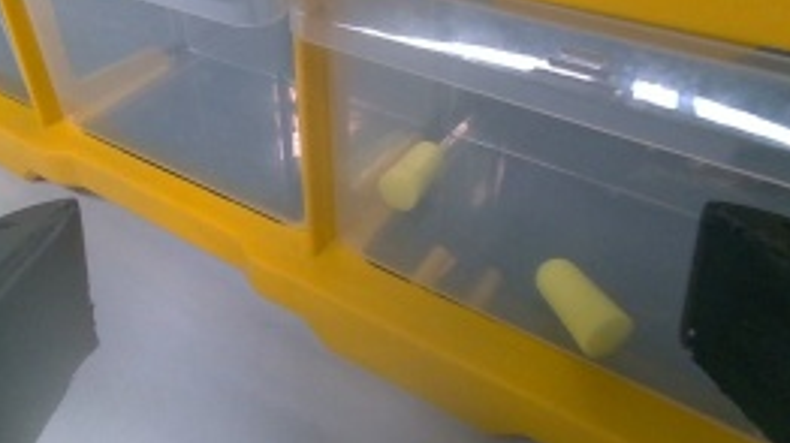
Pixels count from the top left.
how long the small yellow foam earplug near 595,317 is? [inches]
0.9 inches
